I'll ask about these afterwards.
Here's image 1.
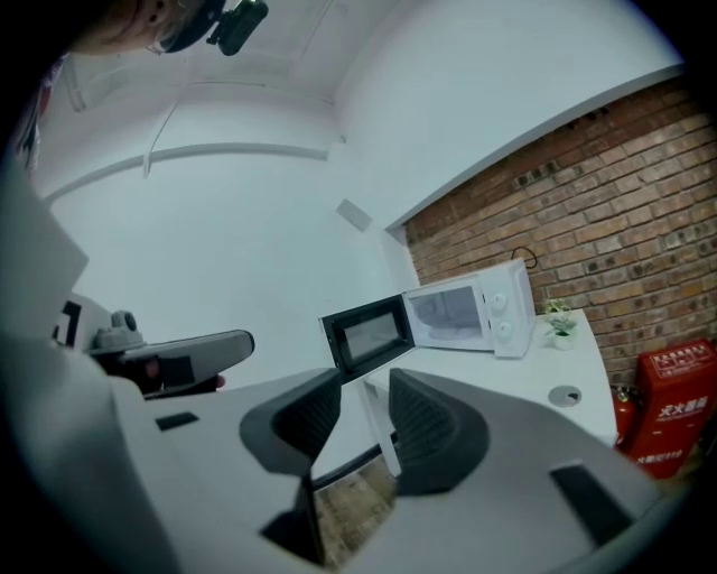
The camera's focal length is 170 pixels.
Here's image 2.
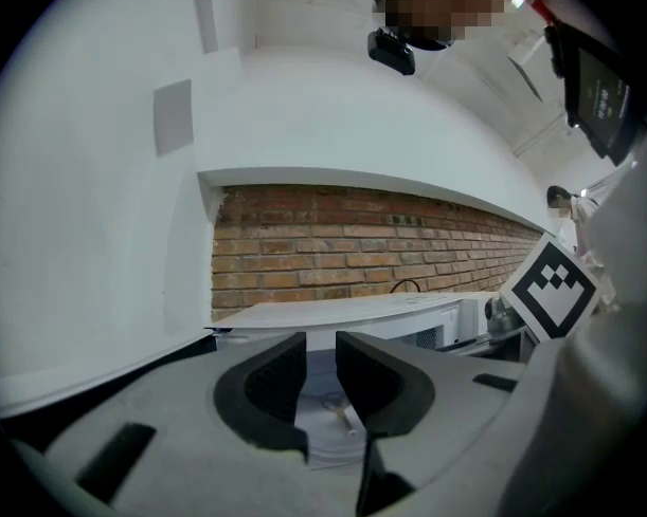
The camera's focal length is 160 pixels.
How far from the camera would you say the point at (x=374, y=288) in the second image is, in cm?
Approx. 57.9 cm.
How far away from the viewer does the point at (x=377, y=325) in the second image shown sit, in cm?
Approx. 17.3 cm.
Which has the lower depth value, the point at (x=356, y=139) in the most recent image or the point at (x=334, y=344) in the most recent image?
The point at (x=334, y=344) in the most recent image.
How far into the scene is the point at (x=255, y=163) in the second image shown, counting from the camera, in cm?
Approx. 42.6 cm.
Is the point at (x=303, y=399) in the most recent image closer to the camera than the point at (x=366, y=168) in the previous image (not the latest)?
Yes.
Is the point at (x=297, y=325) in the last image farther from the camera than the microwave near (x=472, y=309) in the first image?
No.
